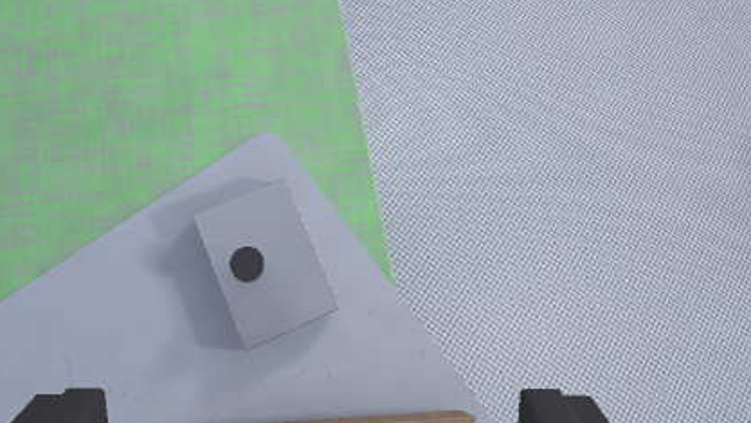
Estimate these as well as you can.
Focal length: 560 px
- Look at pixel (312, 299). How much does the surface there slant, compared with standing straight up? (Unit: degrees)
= 90
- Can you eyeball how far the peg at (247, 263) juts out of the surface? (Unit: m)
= 0.017
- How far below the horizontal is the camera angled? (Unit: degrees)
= 74
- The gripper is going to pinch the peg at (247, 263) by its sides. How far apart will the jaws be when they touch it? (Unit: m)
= 0.020
